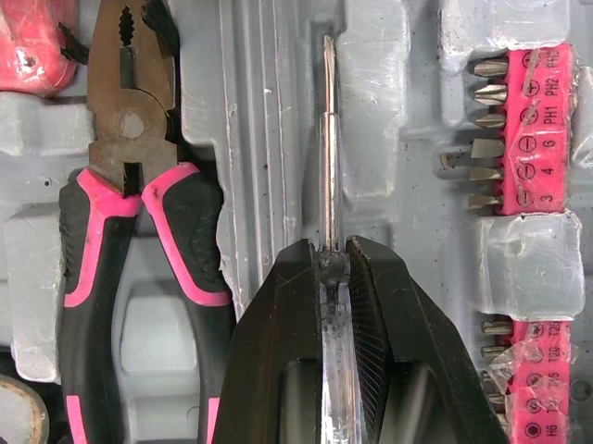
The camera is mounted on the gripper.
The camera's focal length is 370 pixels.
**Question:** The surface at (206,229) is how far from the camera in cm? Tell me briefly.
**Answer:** 10.8 cm.

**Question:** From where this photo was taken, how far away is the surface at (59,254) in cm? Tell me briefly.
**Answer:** Around 11.3 cm.

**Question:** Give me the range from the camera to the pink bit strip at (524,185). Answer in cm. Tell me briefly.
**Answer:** The pink bit strip at (524,185) sits about 10.4 cm away.

